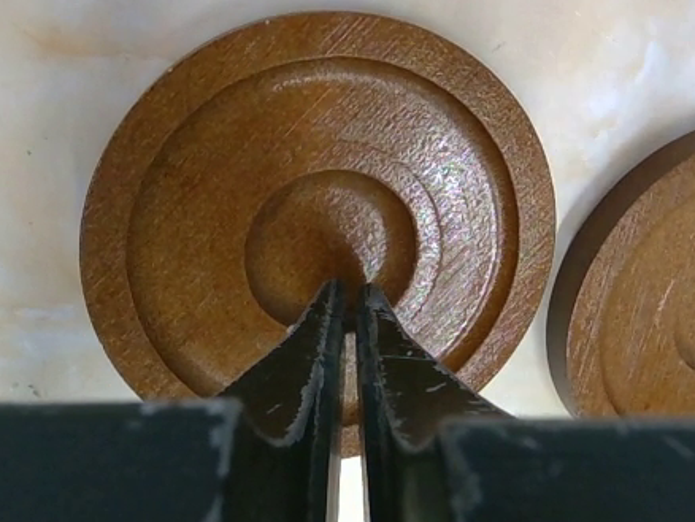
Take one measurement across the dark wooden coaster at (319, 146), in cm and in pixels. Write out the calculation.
Actual size: about 10.5 cm
Edges: (84, 210), (552, 195)
Apparent size = sqrt((552 - 84)^2 + (210 - 195)^2) = 468 px
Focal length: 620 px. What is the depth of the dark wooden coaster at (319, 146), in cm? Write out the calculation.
Distance from the camera = focal length * actual size / apparent size = 620 * 10.5 / 468 = 13.9 cm
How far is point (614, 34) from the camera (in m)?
0.149
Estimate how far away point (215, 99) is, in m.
0.128
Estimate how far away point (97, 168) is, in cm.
12.7
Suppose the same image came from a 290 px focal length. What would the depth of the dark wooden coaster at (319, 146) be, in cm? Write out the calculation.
Distance from the camera = focal length * actual size / apparent size = 290 * 10.5 / 468 = 6.5 cm
